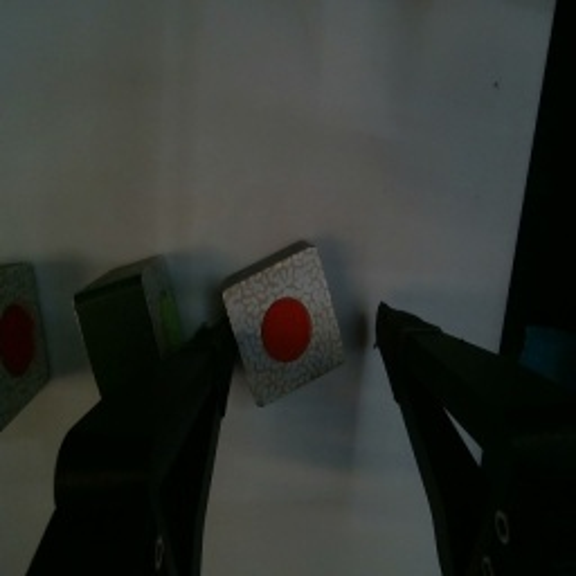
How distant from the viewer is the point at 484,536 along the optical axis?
0.082m

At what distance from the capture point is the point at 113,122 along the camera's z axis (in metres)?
0.134

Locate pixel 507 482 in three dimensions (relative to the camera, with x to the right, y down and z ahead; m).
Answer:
(0.045, 0.030, 0.072)

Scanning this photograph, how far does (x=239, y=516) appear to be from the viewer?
0.166m

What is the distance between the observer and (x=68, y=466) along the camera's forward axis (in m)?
0.070

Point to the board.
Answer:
[338,138]

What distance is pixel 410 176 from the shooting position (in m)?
0.153

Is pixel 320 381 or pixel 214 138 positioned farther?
pixel 320 381

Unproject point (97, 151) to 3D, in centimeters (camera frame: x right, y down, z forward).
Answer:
(-7.4, -4.0, 13.5)

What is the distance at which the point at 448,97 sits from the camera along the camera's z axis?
0.150 m

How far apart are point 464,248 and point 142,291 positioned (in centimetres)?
13.8

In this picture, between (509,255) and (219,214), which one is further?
(509,255)

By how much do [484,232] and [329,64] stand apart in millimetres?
91

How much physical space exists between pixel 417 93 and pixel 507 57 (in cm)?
4.3

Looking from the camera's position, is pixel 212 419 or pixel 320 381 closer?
pixel 212 419

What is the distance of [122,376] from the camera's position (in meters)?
0.117

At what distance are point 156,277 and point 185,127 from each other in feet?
0.151

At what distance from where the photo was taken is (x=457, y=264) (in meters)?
0.162
